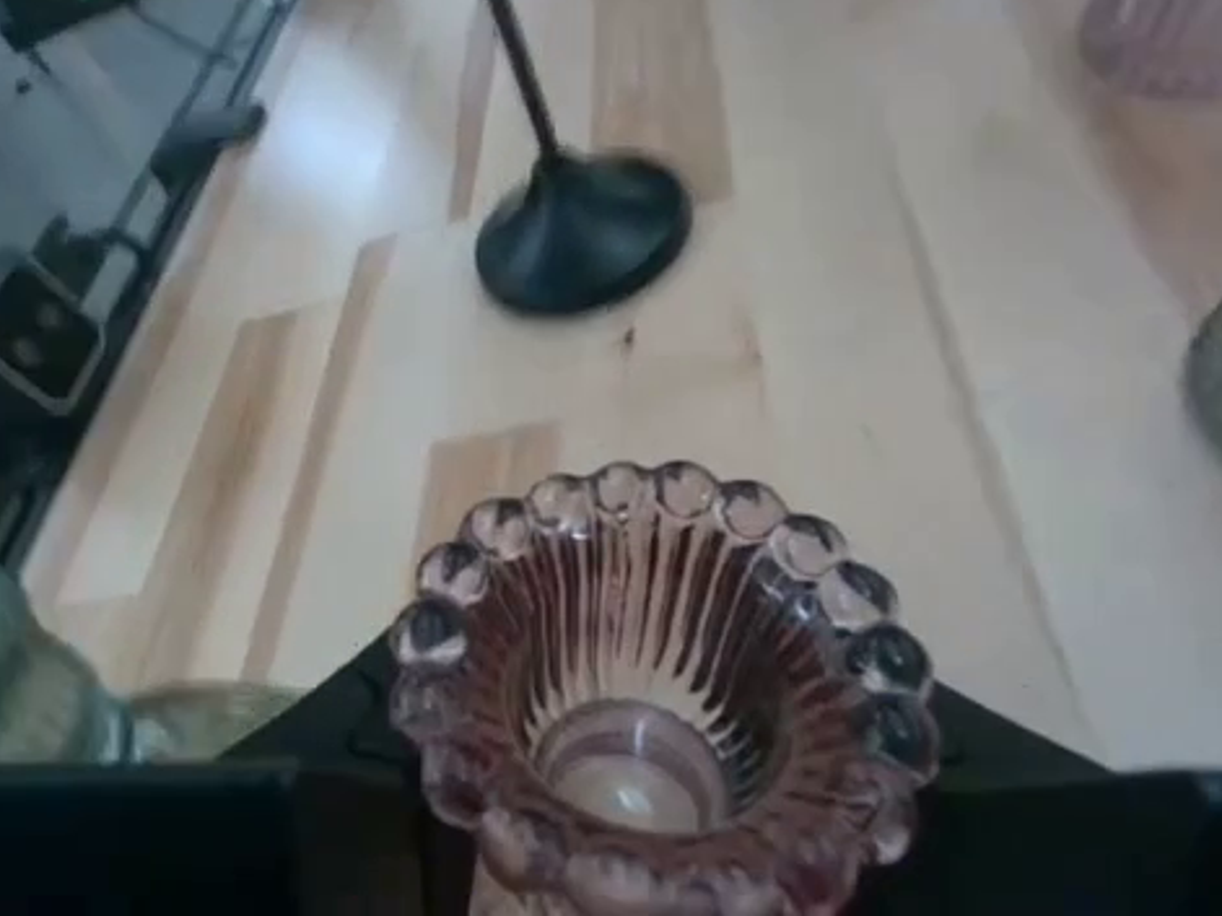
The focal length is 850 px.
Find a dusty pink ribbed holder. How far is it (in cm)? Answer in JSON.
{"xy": [660, 696], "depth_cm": 9.0}
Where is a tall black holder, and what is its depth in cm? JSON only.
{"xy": [585, 232], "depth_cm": 24.4}
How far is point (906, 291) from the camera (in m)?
0.21
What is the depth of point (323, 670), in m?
0.20
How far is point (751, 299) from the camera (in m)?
0.23
